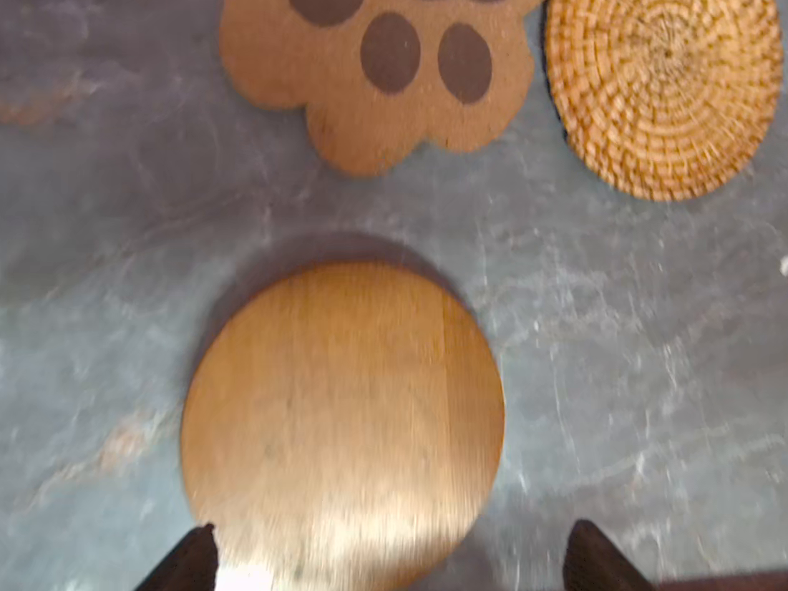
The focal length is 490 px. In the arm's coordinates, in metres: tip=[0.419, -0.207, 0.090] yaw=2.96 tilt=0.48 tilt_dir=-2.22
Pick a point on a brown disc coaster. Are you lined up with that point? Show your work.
Brown disc coaster: at (341, 416)
Going straight down, the gripper lands at: (339, 427)
Gap right in the picture ≈ 0.000 m
Gap up in the picture ≈ 0.004 m
Picture right, in the arm's axes = (cos(yaw), sin(yaw)) = (cos(2.96), sin(2.96)) = (-0.984, 0.181)
Picture up, in the arm's axes = (-sin(yaw), cos(yaw)) = (-0.181, -0.984)
Move = gap right * picture right + gap up * picture up = 0.000 * (-0.984, 0.181) + 0.004 * (-0.181, -0.984) = (-0.001, -0.004) m
Goal = tip + move = (0.419, -0.207) + (-0.001, -0.004) = (0.418, -0.211) m
Length of the move = sqrt((-0.001)^2 + (-0.004)^2) = 0.004 m
Lined up (within 0.02 m)? 0.004 < 0.02, so yes
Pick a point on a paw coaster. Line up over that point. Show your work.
Paw coaster: at (379, 95)
Going straight down, the gripper lands at: (339, 427)
Gap right in the picture ≈ 0.013 m
Gap up in the picture ≈ 0.104 m
Picture right, in the arm's axes = (cos(yaw), sin(yaw)) = (cos(2.96), sin(2.96)) = (-0.984, 0.181)
Picture up, in the arm's axes = (-sin(yaw), cos(yaw)) = (-0.181, -0.984)
Move = gap right * picture right + gap up * picture up = 0.013 * (-0.984, 0.181) + 0.104 * (-0.181, -0.984) = (-0.032, -0.100) m
Goal = tip + move = (0.419, -0.207) + (-0.032, -0.100) = (0.387, -0.307) m
Length of the move = sqrt((-0.032)^2 + (-0.100)^2) = 0.105 m
Lined up before the move (within 0.02 m)? 0.105 >= 0.02, so no
